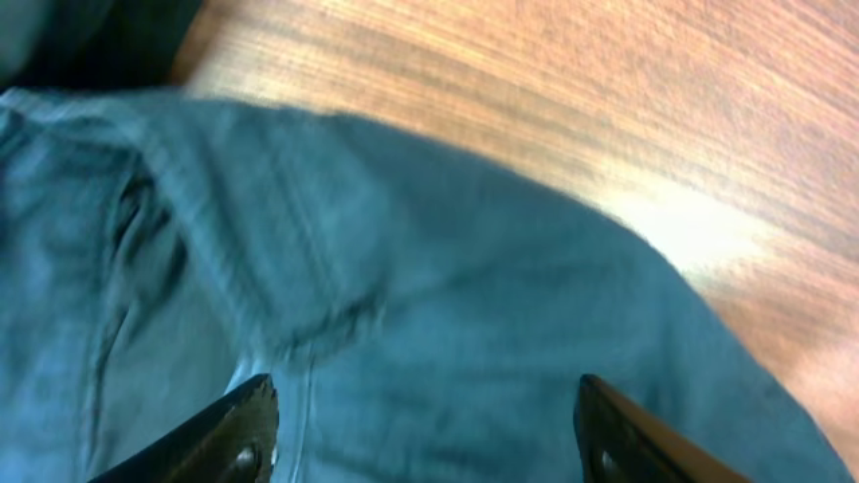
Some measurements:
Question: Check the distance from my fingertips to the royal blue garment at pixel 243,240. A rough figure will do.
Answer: 4 in

